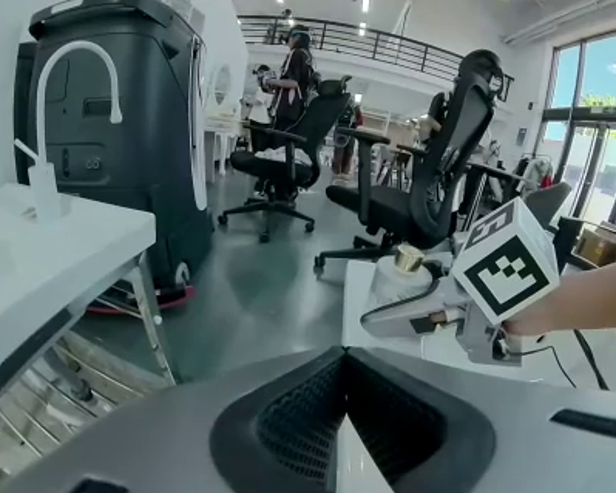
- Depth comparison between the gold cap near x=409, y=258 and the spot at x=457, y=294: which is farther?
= gold cap near x=409, y=258
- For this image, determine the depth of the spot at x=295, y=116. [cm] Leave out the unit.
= 158.9
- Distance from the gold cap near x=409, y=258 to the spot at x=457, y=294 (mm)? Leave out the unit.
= 65
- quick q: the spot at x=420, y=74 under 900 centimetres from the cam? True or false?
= True.
